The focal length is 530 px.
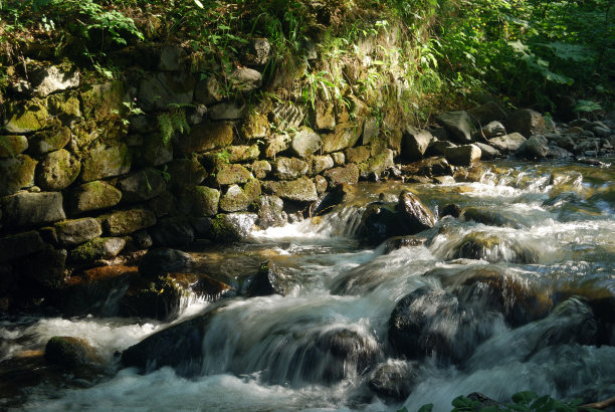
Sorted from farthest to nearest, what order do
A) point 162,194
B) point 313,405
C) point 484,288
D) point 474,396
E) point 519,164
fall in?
1. point 519,164
2. point 162,194
3. point 484,288
4. point 313,405
5. point 474,396

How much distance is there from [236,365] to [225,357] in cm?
11

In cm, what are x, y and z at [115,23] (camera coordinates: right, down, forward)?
(-169, -161, 468)

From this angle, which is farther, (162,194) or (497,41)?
(497,41)

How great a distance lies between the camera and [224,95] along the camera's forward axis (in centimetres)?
568

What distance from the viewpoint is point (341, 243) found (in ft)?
19.4

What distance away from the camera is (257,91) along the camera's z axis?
5984 mm

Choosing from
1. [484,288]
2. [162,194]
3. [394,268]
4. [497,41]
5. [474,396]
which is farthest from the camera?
[497,41]

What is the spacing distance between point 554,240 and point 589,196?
67.3 inches

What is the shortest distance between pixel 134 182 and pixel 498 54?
7.32 m

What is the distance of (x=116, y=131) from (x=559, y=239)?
431 centimetres

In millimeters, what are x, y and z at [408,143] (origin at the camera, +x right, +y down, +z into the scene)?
(1477, -919, 7766)

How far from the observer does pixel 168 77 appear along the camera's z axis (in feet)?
17.3

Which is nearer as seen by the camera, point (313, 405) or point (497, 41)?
point (313, 405)

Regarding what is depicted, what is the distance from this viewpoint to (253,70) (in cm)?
584

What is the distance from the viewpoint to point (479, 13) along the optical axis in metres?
9.84

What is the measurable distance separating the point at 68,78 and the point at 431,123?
5.48 meters

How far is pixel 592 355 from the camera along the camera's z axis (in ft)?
10.2

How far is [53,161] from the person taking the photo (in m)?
4.63

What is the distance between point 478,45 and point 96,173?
7.26 metres

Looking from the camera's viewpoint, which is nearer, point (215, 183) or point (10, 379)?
point (10, 379)

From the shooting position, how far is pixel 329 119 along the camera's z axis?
6.72 metres

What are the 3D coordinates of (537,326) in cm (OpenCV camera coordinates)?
(148, 77, 342)
